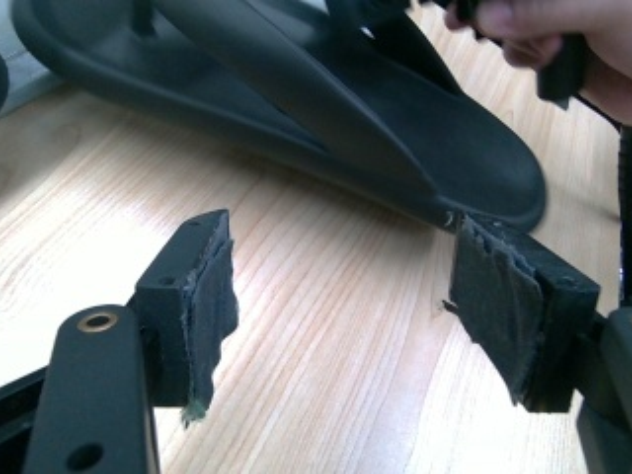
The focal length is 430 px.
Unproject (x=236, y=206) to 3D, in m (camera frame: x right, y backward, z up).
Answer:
(-0.045, -0.237, 0.017)

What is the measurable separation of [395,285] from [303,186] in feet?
0.265

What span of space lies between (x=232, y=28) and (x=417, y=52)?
0.118 m

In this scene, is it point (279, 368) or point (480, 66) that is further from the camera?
point (480, 66)

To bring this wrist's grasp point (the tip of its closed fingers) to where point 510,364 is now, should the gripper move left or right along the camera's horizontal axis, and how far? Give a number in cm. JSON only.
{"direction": "right", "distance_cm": 3.2}

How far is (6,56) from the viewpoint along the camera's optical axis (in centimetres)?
22.4

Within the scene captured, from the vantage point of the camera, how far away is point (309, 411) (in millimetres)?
195

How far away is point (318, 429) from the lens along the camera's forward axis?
0.631ft

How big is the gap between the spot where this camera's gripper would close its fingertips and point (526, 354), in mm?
50

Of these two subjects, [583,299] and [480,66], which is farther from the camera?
[480,66]

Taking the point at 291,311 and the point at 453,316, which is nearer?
the point at 291,311

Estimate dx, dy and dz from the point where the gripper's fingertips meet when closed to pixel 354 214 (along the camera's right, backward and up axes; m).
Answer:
(0.018, -0.154, 0.016)

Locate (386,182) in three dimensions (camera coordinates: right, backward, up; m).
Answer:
(0.034, -0.215, 0.027)

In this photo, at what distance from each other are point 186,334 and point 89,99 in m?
0.216

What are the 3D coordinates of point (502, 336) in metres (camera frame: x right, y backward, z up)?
(0.037, -0.087, -0.020)

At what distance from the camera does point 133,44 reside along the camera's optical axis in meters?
0.216

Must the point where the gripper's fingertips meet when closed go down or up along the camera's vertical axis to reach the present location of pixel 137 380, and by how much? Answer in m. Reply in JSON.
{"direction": "down", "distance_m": 0.017}

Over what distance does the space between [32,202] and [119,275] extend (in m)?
0.055

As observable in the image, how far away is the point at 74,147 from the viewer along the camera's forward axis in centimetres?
21.8

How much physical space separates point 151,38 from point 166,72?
0.027 metres

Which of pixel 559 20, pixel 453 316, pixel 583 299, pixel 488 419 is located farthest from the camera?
pixel 453 316

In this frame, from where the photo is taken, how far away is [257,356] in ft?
0.652

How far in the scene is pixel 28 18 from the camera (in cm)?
20.2

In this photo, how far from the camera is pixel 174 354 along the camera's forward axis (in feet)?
0.244

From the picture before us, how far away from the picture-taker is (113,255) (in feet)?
0.647

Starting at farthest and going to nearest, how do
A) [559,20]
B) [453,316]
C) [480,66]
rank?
[480,66]
[453,316]
[559,20]

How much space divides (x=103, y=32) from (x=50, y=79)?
0.140 ft
